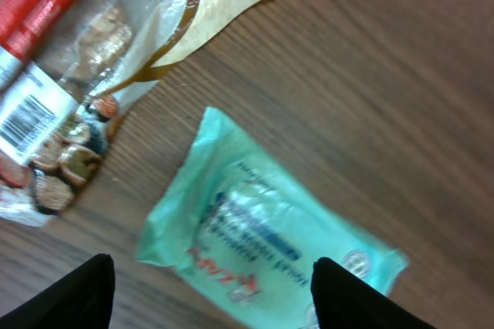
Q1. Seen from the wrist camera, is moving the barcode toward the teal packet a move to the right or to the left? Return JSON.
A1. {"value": "right"}

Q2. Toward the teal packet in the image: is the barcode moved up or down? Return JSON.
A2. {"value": "down"}

